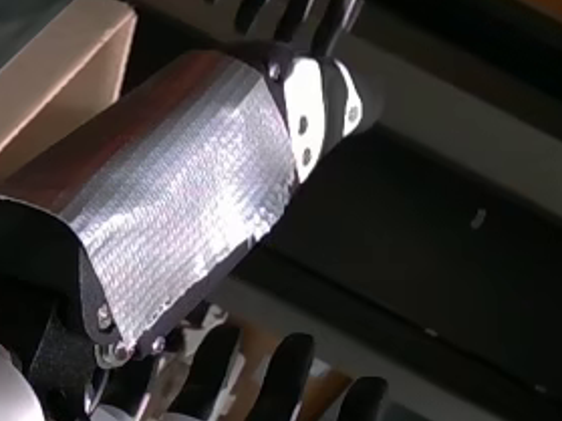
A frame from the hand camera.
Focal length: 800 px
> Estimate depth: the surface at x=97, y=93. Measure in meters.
0.43 m
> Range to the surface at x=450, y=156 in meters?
2.10 m
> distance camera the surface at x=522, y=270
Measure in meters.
2.68 m
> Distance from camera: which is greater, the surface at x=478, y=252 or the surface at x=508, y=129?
the surface at x=478, y=252
